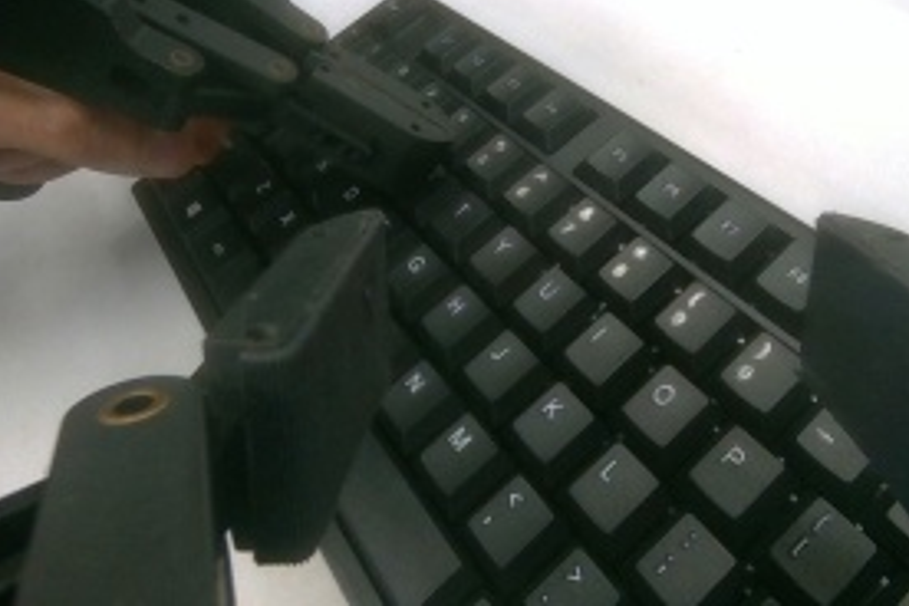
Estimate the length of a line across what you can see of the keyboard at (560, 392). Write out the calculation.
Real size ≈ 12.7 cm
Edges: (330, 558), (798, 222)
Size in pixels = √((798 - 330)² + (558 - 222)²) = 576 px
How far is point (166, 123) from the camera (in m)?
0.16
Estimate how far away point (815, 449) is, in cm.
13.2
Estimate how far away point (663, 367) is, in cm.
15.2
